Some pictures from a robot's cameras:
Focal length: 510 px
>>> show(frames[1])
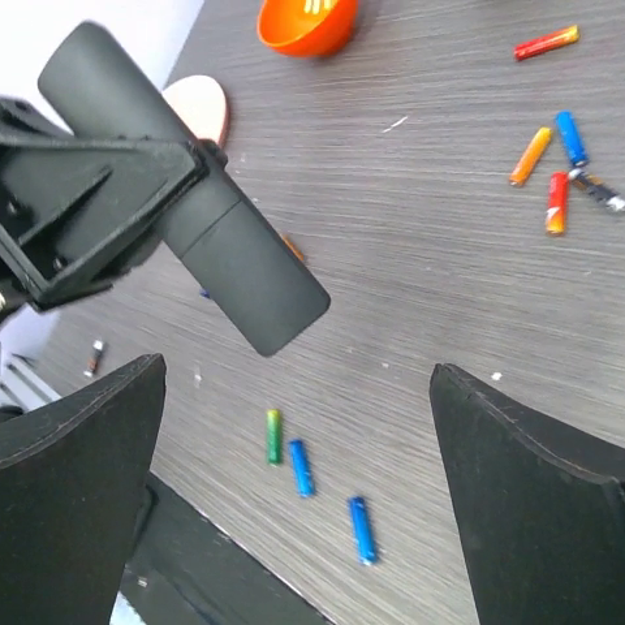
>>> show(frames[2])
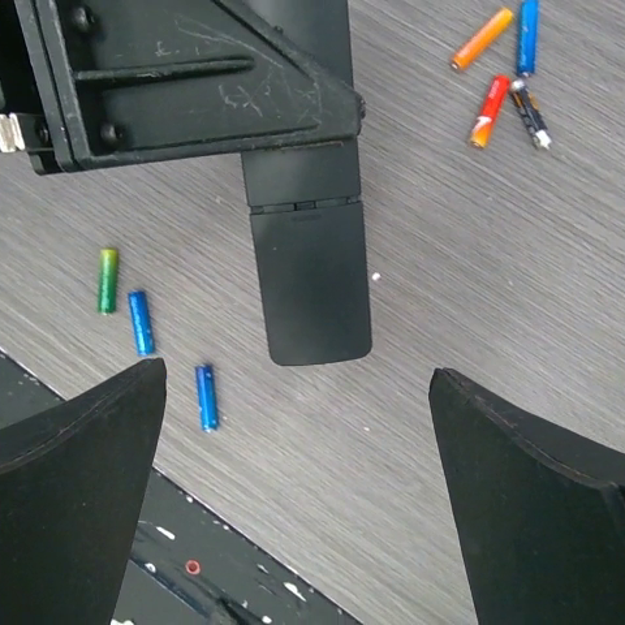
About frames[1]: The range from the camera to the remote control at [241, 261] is 8 inches.
